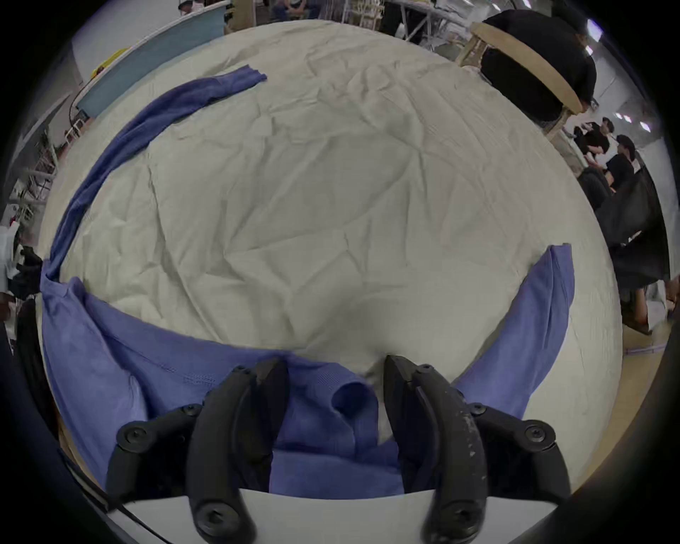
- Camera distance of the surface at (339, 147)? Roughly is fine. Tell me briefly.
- Relative to the camera, the surface at (339, 147) sits at a depth of 0.13 meters.
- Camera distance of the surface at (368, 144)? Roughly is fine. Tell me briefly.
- Relative to the camera, the surface at (368, 144) sits at a depth of 0.14 meters.
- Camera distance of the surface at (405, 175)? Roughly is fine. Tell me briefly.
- Relative to the camera, the surface at (405, 175) sits at a depth of 0.14 meters.
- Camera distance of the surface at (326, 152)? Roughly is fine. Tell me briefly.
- Relative to the camera, the surface at (326, 152) sits at a depth of 0.13 meters.
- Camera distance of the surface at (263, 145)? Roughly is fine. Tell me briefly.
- Relative to the camera, the surface at (263, 145) sits at a depth of 0.13 meters.
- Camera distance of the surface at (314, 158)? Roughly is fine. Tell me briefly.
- Relative to the camera, the surface at (314, 158) sits at a depth of 0.13 meters.
